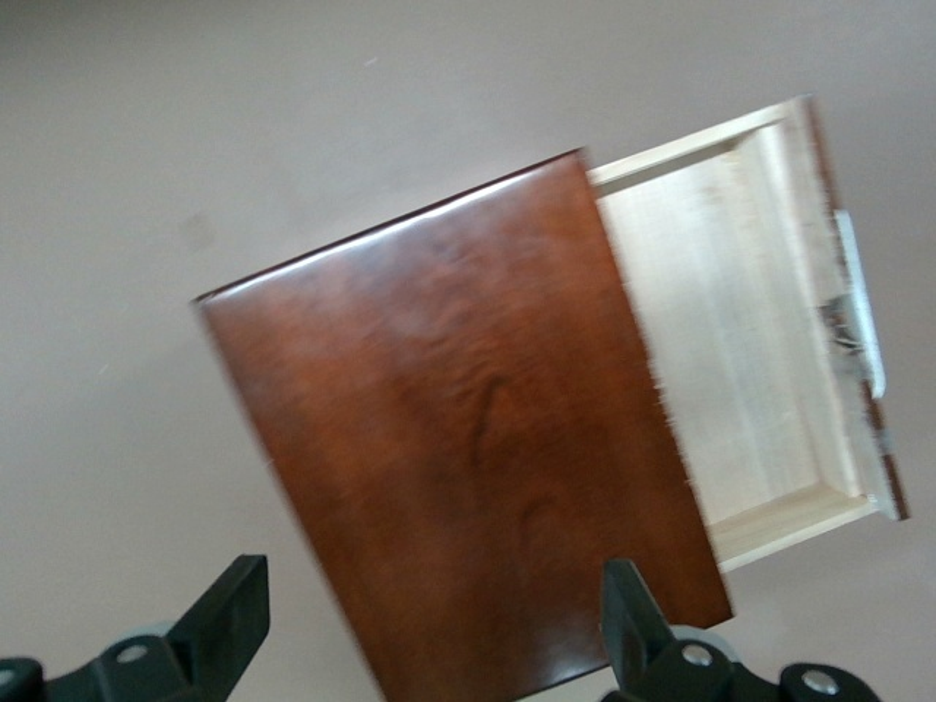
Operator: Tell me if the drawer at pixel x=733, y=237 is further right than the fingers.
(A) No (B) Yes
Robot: B
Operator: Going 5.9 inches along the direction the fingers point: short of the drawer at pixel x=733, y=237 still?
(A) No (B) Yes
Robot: B
